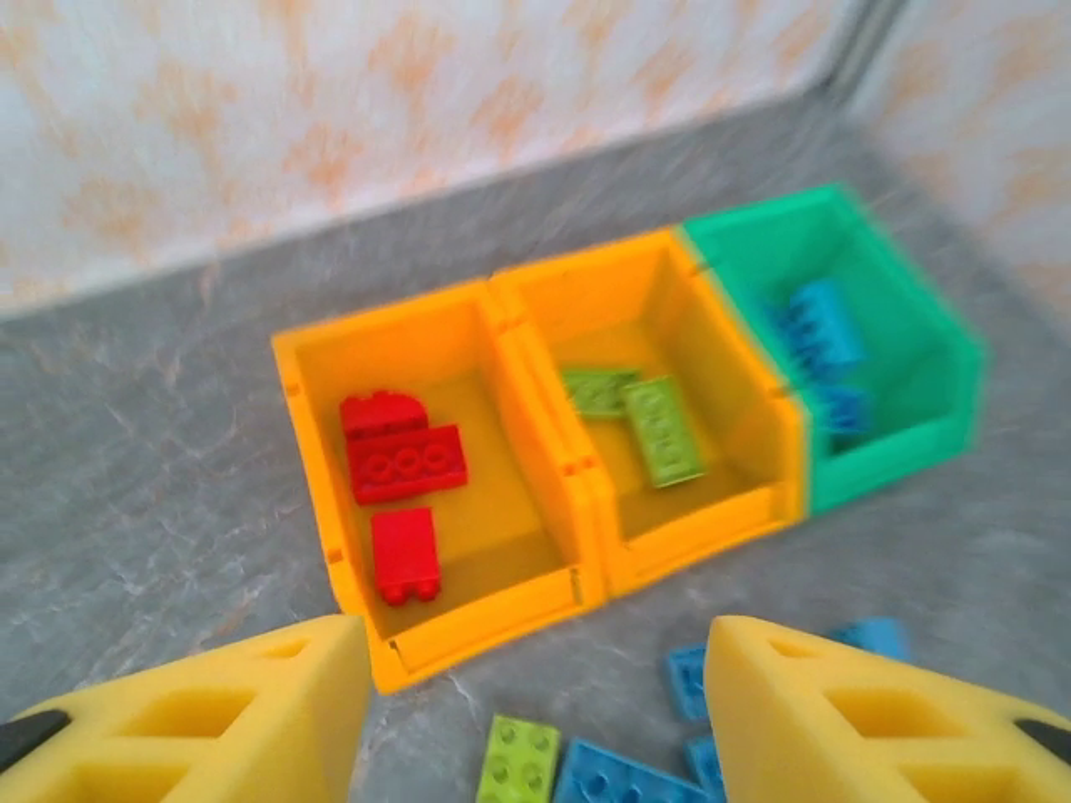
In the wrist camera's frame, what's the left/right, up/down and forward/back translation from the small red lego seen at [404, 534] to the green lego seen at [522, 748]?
Right 6.1 centimetres, down 9.5 centimetres and back 2.9 centimetres.
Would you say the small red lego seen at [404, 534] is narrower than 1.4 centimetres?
No.
